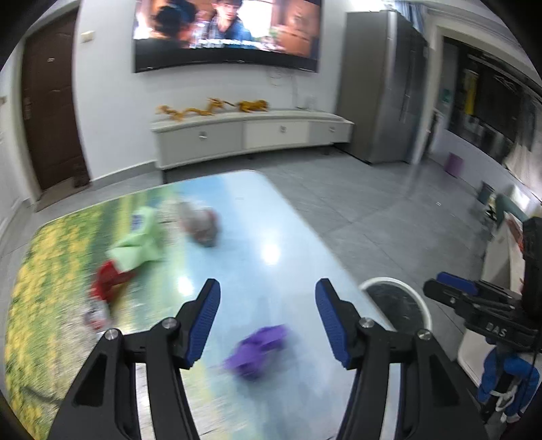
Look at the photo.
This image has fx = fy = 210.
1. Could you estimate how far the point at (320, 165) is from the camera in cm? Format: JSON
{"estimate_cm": 171.0}
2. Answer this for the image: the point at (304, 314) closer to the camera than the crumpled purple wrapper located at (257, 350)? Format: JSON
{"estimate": false}
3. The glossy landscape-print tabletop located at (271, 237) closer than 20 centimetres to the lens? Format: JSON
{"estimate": false}
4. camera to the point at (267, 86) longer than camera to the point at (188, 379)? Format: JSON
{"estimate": true}
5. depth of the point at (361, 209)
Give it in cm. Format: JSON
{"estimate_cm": 122.7}
